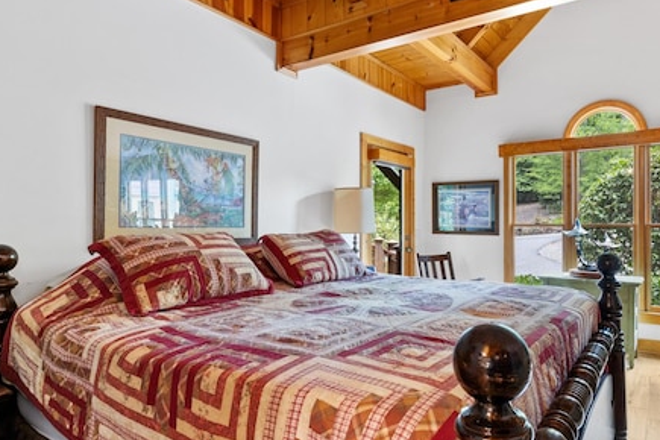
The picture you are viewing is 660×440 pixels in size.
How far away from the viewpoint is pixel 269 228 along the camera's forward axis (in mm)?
3309

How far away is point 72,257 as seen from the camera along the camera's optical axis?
232cm

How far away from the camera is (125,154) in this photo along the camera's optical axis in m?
2.48

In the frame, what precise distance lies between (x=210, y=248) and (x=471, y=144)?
11.4 feet

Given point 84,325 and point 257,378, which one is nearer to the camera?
point 257,378

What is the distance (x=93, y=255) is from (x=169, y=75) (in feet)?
3.64

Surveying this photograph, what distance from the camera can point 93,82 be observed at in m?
2.38

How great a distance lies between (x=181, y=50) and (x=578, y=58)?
3602 mm

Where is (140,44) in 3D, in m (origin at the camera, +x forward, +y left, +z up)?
(2.58, 1.04, 0.98)

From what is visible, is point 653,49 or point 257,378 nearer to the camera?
point 257,378

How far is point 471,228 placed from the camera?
4817mm

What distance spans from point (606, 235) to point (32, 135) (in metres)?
4.44

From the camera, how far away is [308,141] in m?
3.62

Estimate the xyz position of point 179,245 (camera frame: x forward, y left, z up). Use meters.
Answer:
(2.15, 0.69, -0.12)

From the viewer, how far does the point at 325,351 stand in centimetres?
126

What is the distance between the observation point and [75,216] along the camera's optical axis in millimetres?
2327

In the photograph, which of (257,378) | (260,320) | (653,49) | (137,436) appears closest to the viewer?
(257,378)

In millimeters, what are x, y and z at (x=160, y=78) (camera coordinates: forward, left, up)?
(2661, 962, 820)

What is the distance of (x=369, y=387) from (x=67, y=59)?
7.27 ft

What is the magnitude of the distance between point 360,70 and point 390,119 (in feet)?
2.14

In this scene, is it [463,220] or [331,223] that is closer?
[331,223]

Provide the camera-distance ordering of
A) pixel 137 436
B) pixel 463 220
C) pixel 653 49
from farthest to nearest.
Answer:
pixel 463 220
pixel 653 49
pixel 137 436

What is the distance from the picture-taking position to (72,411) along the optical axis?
5.14ft
